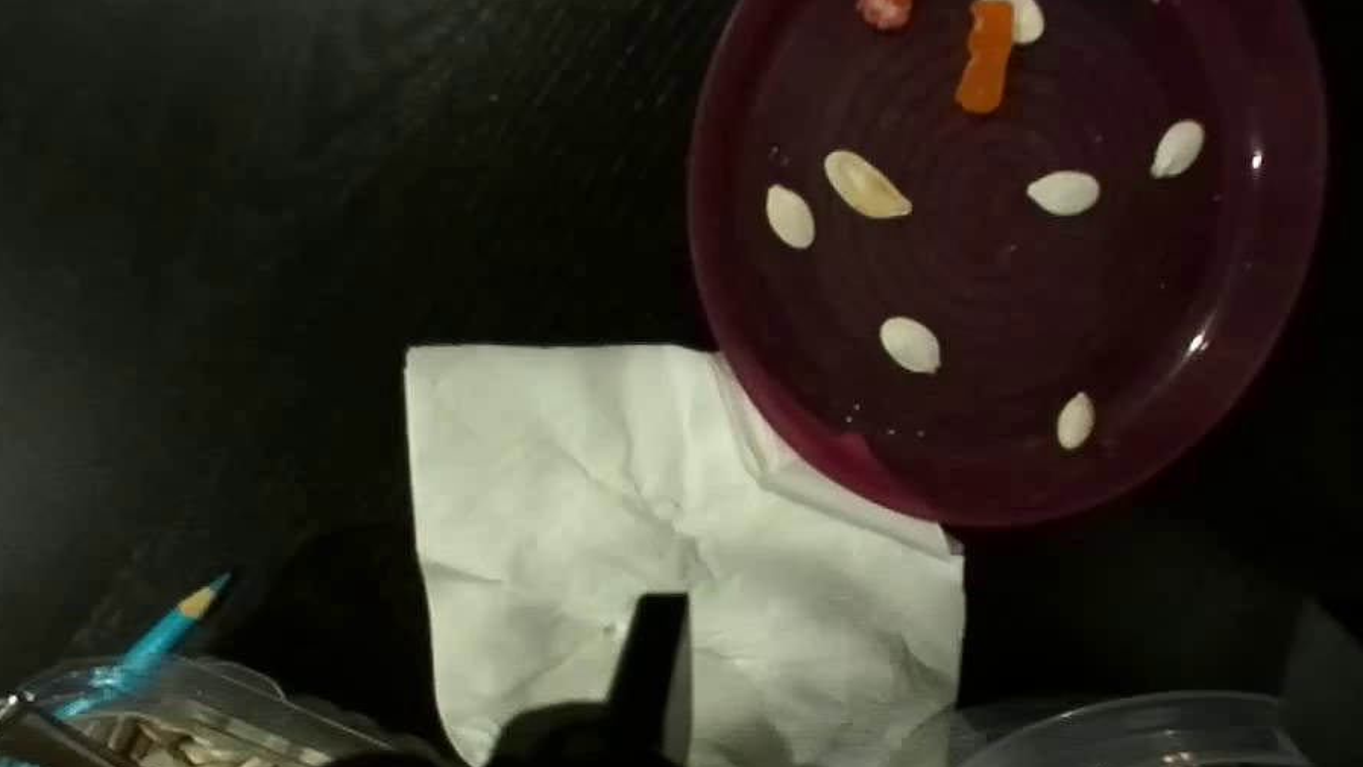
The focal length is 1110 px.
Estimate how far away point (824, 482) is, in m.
0.342
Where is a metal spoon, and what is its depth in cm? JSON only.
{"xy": [15, 729], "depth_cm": 24.3}
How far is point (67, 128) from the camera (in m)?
0.279
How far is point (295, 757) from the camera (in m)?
0.289
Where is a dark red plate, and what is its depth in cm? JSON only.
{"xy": [1122, 304], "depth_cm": 35.2}
